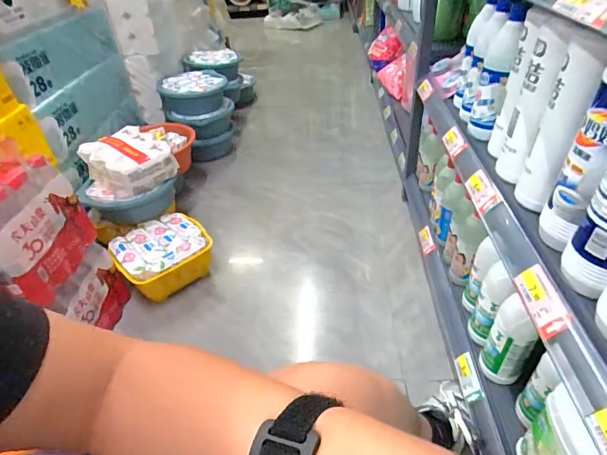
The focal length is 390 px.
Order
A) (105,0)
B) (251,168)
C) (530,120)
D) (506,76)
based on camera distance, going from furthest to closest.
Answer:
(251,168) > (105,0) > (506,76) > (530,120)

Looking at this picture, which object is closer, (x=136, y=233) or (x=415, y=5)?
(x=136, y=233)

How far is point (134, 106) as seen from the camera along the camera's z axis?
145.0 centimetres

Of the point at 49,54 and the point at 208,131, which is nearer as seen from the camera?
the point at 49,54

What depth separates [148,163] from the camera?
3.303ft

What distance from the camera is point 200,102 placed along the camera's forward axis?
139.3 cm

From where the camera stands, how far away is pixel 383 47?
1727mm

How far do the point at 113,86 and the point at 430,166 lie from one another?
3.448 feet

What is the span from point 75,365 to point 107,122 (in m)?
1.183

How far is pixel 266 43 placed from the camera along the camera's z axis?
7.682 ft

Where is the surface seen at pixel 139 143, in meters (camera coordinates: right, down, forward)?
(-0.434, -0.223, 1.037)

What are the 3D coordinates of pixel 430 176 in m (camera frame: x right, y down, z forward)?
(0.349, -0.139, 1.072)

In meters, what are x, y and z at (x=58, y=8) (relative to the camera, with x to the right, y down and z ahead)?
(-0.674, -0.603, 1.079)

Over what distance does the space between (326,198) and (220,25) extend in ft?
3.849

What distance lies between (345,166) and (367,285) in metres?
0.689

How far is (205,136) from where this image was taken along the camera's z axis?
1394 mm

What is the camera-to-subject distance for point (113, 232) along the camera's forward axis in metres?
1.106

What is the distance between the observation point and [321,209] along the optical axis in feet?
4.465

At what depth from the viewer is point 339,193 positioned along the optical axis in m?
1.463

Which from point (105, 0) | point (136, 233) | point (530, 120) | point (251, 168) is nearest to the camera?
point (530, 120)

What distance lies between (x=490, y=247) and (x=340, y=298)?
42.7 centimetres

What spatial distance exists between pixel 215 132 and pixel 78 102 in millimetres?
439
